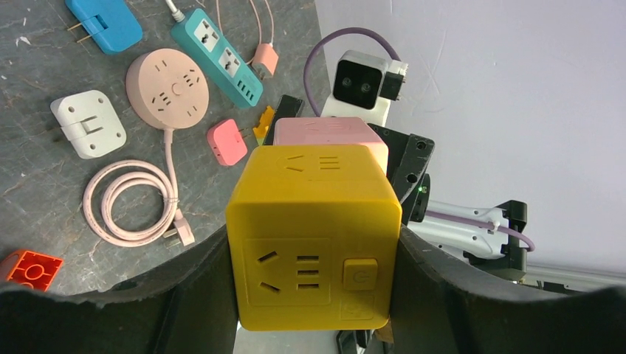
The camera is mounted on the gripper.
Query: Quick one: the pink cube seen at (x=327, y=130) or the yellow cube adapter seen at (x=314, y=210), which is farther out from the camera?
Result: I think the pink cube.
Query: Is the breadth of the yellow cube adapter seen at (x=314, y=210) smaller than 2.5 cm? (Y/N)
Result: N
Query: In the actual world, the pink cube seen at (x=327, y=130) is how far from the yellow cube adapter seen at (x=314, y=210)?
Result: Estimated: 3.3 in.
